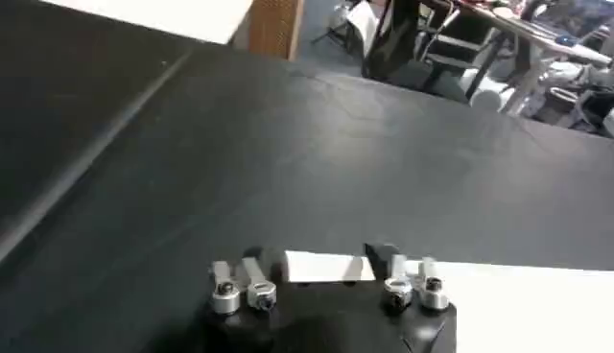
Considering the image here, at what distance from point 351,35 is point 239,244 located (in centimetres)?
355.9

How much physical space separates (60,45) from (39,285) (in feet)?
1.125

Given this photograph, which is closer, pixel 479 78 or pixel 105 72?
pixel 105 72

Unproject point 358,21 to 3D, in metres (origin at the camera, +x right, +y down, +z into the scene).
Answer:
(0.535, -1.548, 3.146)

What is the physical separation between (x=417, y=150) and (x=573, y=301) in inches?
8.29

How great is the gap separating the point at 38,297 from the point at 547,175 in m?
0.534

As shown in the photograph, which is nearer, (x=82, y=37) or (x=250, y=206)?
(x=250, y=206)

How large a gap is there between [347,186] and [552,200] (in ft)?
0.848

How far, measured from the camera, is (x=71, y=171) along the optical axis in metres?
0.248

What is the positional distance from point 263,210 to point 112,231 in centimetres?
11.0

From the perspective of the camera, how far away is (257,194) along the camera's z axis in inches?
10.93

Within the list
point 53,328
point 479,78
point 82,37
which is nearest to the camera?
point 53,328

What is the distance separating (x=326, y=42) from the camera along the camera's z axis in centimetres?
340.8

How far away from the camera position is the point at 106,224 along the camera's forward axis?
22.1 cm

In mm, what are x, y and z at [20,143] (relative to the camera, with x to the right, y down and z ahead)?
(-233, -27, 258)

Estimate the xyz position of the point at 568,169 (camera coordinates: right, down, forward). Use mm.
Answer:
(372, -10, 443)

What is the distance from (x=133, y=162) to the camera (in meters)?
0.271

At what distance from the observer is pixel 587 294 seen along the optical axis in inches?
10.03

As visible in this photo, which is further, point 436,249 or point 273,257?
point 436,249

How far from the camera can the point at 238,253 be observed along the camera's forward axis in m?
0.229

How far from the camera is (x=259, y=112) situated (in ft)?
1.240

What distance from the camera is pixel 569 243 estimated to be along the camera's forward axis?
1.047 feet

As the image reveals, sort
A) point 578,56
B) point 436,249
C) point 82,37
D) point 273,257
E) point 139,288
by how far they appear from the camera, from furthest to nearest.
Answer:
point 578,56
point 82,37
point 436,249
point 273,257
point 139,288
